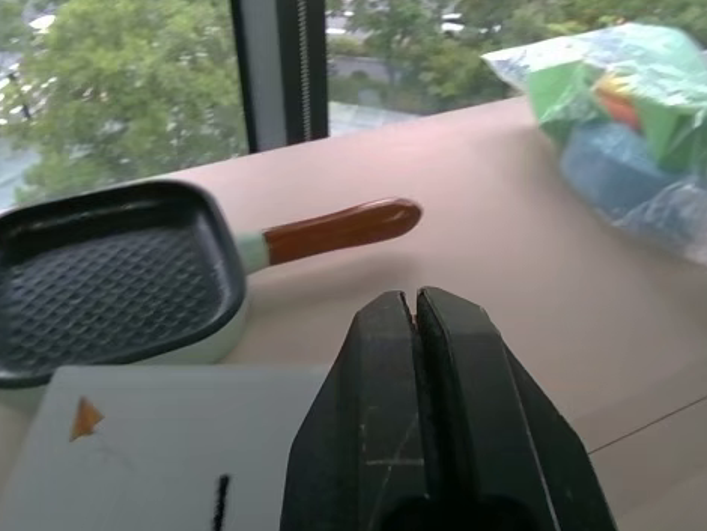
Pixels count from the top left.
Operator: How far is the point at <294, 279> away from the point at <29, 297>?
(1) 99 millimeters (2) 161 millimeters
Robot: (2)
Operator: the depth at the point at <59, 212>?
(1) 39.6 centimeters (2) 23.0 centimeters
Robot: (1)
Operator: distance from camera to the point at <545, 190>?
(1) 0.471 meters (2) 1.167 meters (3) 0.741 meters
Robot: (1)
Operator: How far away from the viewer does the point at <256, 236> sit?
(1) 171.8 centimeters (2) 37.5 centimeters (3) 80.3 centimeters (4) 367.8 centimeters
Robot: (2)
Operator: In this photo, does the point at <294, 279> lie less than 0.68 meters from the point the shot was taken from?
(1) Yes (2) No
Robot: (1)
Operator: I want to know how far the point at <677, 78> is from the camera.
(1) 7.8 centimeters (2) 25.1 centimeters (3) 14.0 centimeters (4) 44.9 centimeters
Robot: (4)
